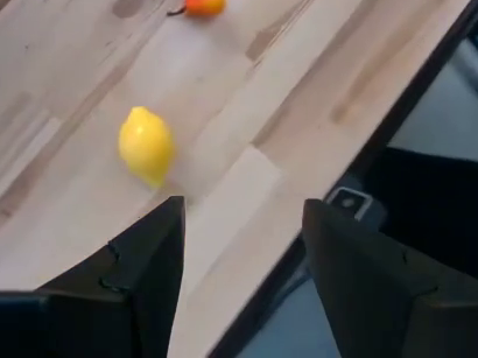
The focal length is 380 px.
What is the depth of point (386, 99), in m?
0.380
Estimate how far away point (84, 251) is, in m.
0.311
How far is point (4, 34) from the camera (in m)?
0.282
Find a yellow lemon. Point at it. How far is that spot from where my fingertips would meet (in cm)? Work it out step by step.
Where the fingertips would meet: pixel (242, 217), depth ~ 11.0 cm
Yellow lemon: pixel (147, 142), depth ~ 27.9 cm
Ahead = object depth - fingertip depth = 27.9 - 11.0 = 16.9 cm
Right of the fingertips ~ -5.4 cm
Down from the fingertips ~ -2.5 cm
Straight-line distance = sqrt(ahead**2 + right**2 + down**2) = sqrt(16.9**2 + (-5.4)**2 + (-2.5)**2) = 17.9 cm
